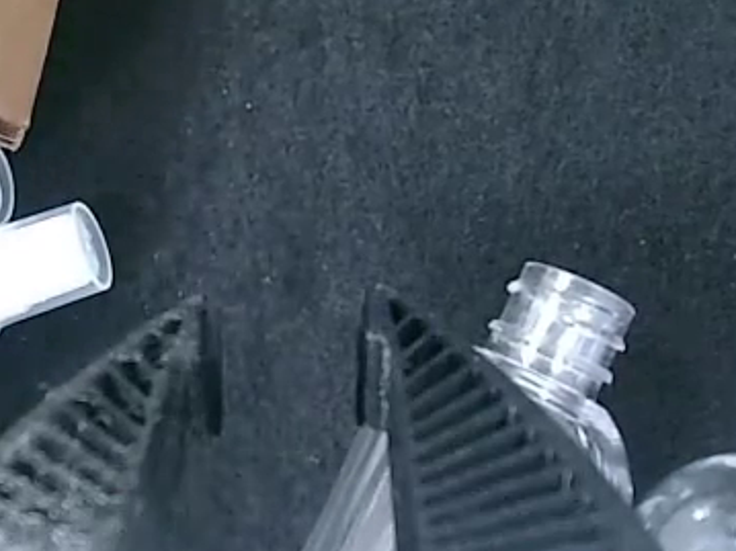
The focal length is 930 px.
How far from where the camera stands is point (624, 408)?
0.205 meters

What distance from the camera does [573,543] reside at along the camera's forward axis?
0.105 meters

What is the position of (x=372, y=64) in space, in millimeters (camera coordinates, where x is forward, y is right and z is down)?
(217, 1, -50)

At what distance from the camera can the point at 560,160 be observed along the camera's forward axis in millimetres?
211

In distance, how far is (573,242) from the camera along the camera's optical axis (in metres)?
0.210

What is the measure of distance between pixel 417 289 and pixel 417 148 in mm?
33

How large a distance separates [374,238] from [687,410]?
2.97 inches

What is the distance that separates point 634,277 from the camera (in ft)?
0.687

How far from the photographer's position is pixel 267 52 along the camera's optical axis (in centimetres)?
22.2

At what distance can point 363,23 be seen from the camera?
0.219 metres

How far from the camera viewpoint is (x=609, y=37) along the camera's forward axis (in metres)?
0.211

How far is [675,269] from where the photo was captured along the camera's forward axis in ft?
0.685

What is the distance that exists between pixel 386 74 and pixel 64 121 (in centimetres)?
8.1

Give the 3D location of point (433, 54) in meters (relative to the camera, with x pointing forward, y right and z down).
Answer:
(0.216, 0.015, -0.052)

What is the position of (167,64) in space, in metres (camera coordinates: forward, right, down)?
(0.224, -0.050, -0.052)

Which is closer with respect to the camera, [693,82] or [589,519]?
[589,519]

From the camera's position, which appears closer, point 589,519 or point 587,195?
point 589,519

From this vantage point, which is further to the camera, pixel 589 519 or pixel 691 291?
pixel 691 291

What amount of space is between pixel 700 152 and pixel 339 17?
87mm

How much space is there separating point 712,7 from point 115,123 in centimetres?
14.1
